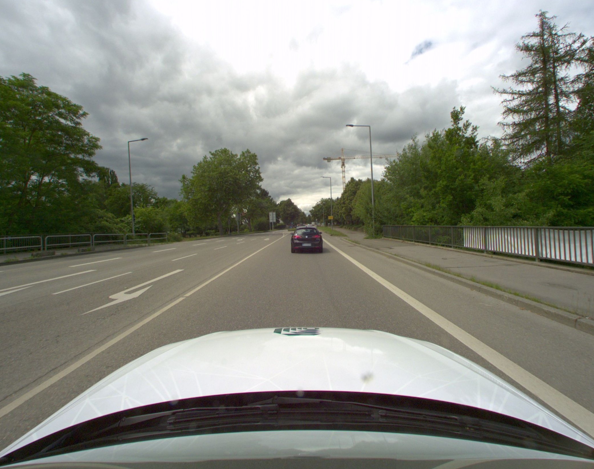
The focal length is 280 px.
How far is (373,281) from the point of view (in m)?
7.49

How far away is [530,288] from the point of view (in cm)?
553

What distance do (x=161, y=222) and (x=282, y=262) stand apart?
81.7ft

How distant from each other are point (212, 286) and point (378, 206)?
1803 cm

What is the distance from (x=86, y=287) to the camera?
728 cm

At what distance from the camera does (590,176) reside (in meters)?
13.0

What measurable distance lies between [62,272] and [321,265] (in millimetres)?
9189

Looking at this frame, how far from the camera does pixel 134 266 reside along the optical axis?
1107cm

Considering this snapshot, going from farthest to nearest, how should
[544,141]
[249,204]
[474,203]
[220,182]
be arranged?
[249,204]
[220,182]
[544,141]
[474,203]

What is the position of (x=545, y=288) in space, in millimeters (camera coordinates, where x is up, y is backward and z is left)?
(-1026, -5495, -4805)

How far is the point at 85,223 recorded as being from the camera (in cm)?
2432

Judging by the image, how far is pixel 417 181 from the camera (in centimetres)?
2083

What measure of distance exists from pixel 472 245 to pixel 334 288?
7643mm

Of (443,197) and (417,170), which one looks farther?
(417,170)

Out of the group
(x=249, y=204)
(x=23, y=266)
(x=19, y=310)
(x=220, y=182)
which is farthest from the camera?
(x=249, y=204)

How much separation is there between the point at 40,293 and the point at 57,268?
503cm

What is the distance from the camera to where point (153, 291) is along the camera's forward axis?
6663mm

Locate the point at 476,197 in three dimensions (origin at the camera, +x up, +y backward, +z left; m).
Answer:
(2.12, -16.01, -10.30)

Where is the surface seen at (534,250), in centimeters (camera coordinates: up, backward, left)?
(-45, -828, -695)

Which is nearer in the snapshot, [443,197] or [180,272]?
[180,272]

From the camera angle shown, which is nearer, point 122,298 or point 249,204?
point 122,298

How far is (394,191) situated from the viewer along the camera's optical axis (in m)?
20.9

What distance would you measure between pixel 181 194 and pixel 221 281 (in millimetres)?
40921
